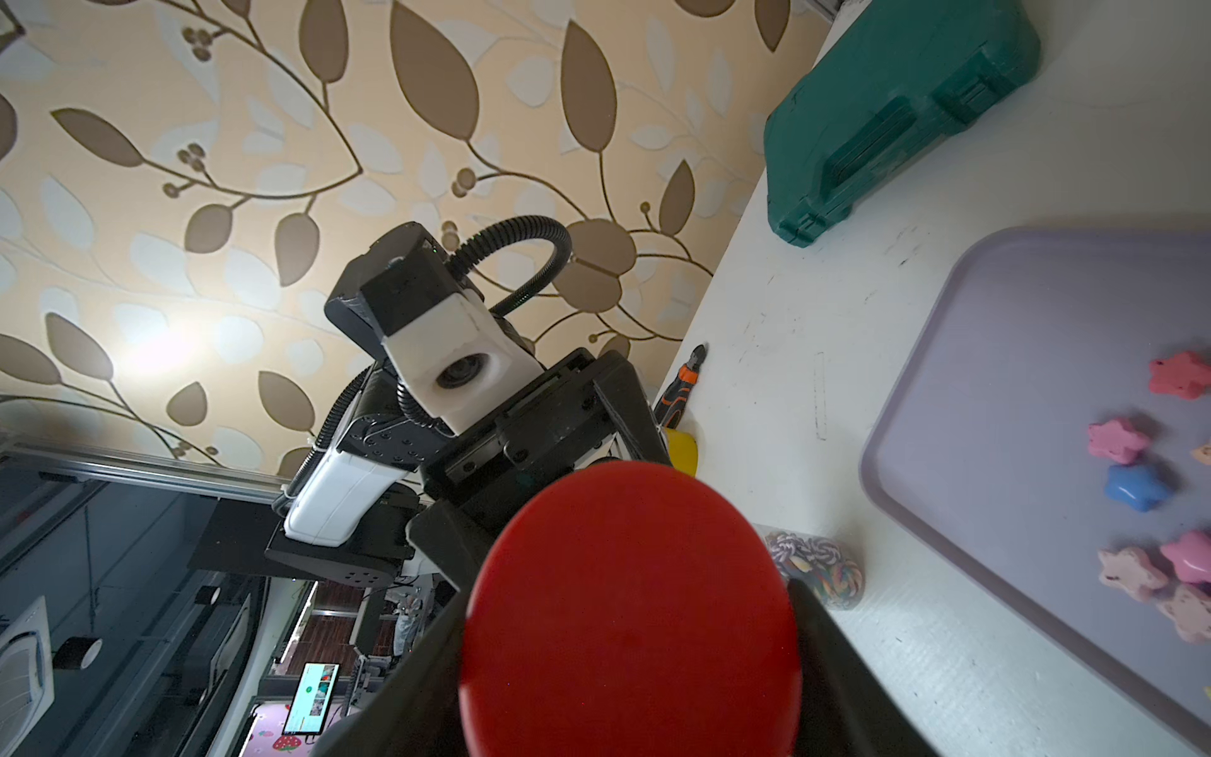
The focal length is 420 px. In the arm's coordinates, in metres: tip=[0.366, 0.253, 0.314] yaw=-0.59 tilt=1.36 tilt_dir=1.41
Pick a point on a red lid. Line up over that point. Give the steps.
Red lid: pixel (629, 609)
Going straight down, the gripper lands at: (618, 612)
Gap right in the image ≈ 0.011 m
Gap up in the image ≈ -0.001 m
Image right, in the arm's axes = (cos(yaw), sin(yaw)) = (cos(-0.59), sin(-0.59)) = (0.831, -0.556)
Image up, in the arm's axes = (-sin(yaw), cos(yaw)) = (0.556, 0.831)
Move = gap right × image right + gap up × image up = 0.011 × (0.831, -0.556) + (-0.001) × (0.556, 0.831) = (0.009, -0.007) m
Target = tip + move = (0.366, 0.253) + (0.009, -0.007) = (0.375, 0.246) m
Length of the move = √(0.009² + (-0.007)²) = 0.011 m
Lined up already (within 0.02 m)? 0.011 < 0.02, so yes
